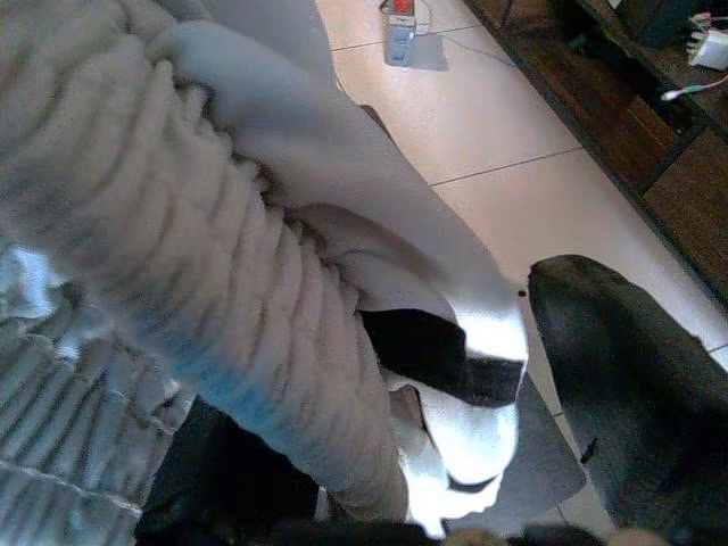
Operator: From where the camera sits, does the spot at pixel 681,180 lie nearer than the spot at pixel 114,171?
Robot: No.
Operator: From where the camera sits, does the spot at pixel 125,124 lie nearer than the spot at pixel 702,141?
Robot: Yes.
Operator: From where the camera sits, does the spot at pixel 681,189 lie nearer than the spot at pixel 57,220?
Robot: No.
Operator: What's the depth of the spot at pixel 711,18 in this frame in cm? Just the number.
Robot: 86.1
Operator: If I drew a straight line from the spot at pixel 711,18 to the spot at pixel 114,171, how long would it be in cm? Just the number.
Robot: 114.9
Operator: How far is the spot at pixel 681,189 away from the spot at pixel 681,180 in cm? Just the number.
Robot: 1.7
Operator: Roughly how far is the spot at pixel 57,220 from the spot at pixel 702,141 in the actual scene in cm? Just the number.
Robot: 103.4
